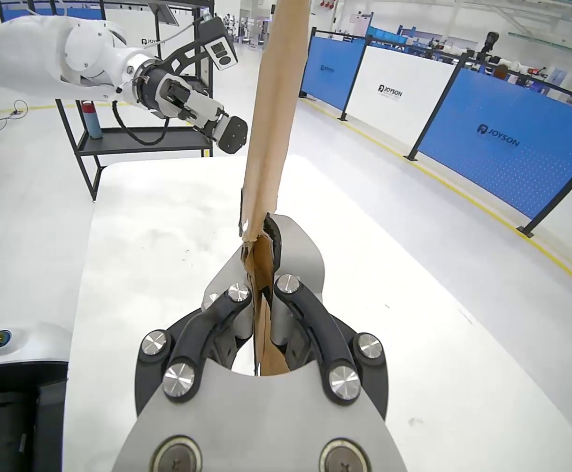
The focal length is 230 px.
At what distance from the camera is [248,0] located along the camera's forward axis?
349.9 centimetres

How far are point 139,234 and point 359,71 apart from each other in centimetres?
368.2

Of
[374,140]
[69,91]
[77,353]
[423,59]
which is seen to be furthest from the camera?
[374,140]

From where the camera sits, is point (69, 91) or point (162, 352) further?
point (69, 91)

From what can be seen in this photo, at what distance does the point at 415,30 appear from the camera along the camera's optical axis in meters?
3.66

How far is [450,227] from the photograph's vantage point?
183.2 centimetres

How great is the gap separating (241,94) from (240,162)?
341.7 centimetres

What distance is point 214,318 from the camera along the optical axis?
75 mm

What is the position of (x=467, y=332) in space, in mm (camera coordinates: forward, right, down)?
(379, 298, 161)

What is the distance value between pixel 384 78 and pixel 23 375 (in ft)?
12.36

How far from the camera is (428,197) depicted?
7.000ft

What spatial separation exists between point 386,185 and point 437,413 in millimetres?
2102

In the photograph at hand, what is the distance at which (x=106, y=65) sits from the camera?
280 millimetres

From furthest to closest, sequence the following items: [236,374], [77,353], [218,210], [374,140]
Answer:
1. [374,140]
2. [218,210]
3. [77,353]
4. [236,374]

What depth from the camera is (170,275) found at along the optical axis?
1.142 feet

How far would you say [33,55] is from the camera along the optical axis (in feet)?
0.80

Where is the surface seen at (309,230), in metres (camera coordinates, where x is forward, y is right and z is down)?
(0.487, 0.040, -0.009)

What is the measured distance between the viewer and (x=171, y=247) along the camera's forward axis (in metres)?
0.39

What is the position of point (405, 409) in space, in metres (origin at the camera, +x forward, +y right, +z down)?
(0.282, 0.146, 0.216)

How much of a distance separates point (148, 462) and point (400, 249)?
52.7cm

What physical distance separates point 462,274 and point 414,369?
1483 millimetres

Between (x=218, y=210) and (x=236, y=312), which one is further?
(x=218, y=210)
